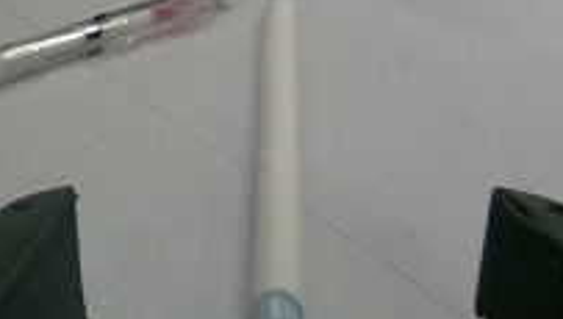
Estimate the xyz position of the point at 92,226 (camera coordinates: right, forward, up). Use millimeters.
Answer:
(-52, 162, -18)

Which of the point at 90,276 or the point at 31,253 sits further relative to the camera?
the point at 90,276

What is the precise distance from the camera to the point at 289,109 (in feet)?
0.635

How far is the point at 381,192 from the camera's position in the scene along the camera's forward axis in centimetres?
18.6

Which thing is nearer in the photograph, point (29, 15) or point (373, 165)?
point (373, 165)

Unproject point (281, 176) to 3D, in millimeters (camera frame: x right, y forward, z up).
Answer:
(0, 171, -5)

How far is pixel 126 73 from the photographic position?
0.688 feet

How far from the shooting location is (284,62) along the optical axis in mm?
210

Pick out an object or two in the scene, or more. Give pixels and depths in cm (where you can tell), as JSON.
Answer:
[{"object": "clear pen", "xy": [29, 48]}, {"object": "white pen", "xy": [278, 140], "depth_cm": 18.2}]

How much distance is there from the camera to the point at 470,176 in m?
0.197

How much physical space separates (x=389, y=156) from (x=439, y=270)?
44 millimetres

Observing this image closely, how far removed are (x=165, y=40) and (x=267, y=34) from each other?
3.9 centimetres

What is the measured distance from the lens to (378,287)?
162 millimetres

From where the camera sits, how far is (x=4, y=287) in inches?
2.60

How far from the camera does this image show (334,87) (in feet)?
0.720

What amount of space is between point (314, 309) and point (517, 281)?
71mm

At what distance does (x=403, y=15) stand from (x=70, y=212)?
19.9 centimetres

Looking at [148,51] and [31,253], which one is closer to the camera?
[31,253]
